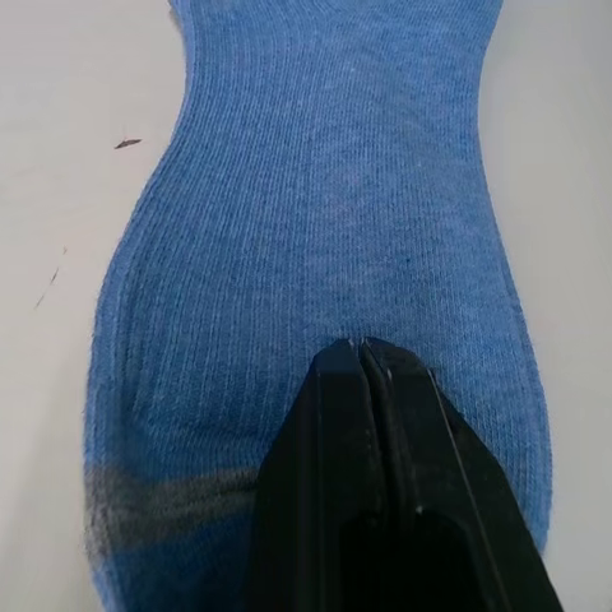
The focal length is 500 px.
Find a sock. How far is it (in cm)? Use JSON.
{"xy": [315, 211], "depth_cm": 11.1}
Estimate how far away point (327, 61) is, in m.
0.132
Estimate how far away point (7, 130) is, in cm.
13.5
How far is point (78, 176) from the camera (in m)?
0.128
